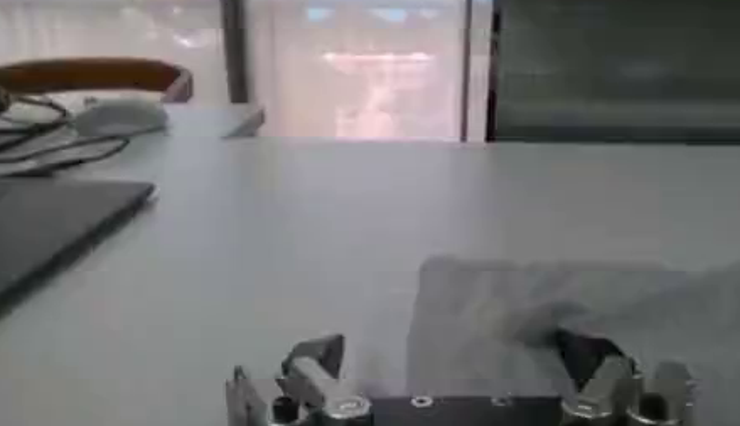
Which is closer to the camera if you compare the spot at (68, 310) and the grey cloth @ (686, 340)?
the grey cloth @ (686, 340)
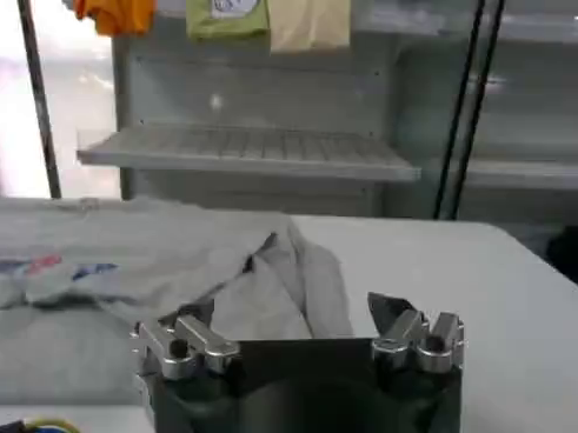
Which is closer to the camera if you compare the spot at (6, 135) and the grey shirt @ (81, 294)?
the grey shirt @ (81, 294)
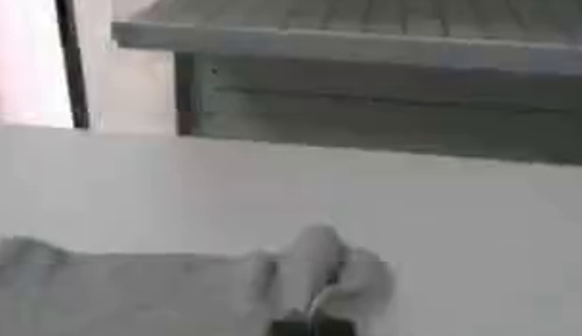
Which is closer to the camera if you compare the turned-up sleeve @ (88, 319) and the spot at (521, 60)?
the turned-up sleeve @ (88, 319)
